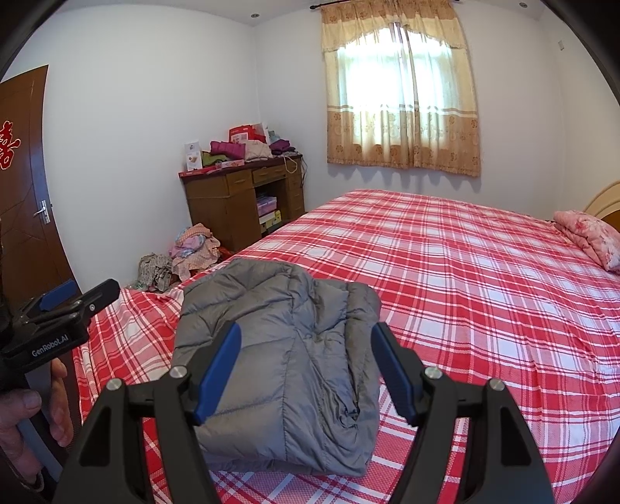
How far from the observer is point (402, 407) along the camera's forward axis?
0.237 feet

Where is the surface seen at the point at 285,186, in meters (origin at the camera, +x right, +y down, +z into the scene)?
(-0.160, -0.800, 2.306)

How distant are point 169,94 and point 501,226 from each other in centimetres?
255.3

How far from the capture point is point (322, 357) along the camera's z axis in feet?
0.783

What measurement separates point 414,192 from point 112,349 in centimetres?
243.1

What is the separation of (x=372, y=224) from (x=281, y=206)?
1.725 m

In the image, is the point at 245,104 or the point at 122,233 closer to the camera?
the point at 122,233

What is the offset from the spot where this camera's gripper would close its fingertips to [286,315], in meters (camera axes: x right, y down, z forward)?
(-0.018, 0.025, 0.155)

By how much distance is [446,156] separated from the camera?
5.536ft

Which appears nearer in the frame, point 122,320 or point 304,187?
point 122,320

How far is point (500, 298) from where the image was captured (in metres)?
0.395

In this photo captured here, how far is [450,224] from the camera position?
811mm

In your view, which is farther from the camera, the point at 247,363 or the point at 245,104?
the point at 245,104

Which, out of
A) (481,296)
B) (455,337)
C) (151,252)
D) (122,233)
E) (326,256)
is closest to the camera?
(455,337)

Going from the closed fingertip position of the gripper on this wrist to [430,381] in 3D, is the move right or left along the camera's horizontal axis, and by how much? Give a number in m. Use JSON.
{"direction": "right", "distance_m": 0.047}

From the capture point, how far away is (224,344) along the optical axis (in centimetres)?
10.1

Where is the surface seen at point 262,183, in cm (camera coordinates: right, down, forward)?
(-34.4, -72.9, 201.0)

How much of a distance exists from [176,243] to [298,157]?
5.077 ft

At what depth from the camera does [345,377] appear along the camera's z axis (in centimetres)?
21.7

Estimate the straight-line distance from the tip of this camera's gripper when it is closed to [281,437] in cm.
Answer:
11.0

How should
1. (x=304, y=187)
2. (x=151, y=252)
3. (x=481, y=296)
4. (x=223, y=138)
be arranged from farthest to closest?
(x=304, y=187), (x=223, y=138), (x=151, y=252), (x=481, y=296)

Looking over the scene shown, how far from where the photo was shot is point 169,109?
1.511 m

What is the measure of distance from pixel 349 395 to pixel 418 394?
0.493ft

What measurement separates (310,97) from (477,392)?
2746 millimetres

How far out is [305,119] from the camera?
2.230 meters

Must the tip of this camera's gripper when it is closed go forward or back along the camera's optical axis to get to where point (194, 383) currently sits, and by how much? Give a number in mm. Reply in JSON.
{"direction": "back", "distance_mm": 56}

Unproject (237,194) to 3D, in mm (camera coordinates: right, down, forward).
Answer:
(-499, -558, 1763)
